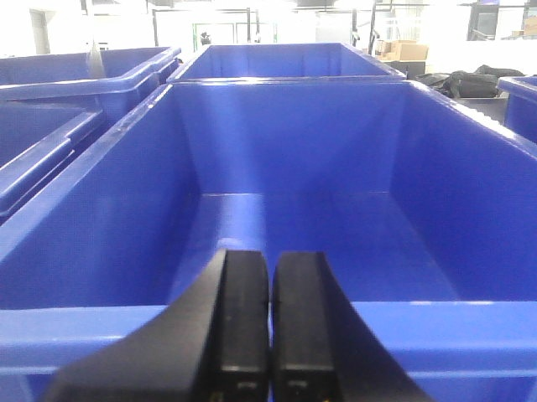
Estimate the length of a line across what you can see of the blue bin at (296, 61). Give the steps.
Actual size ≈ 33.1 cm
Edges: (185, 63), (379, 61)
Size in pixels = sqrt((379 - 185)^2 + (63 - 61)^2) = 194 px
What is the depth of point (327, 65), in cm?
98.4
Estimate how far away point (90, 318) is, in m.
0.157
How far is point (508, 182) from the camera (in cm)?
33.3
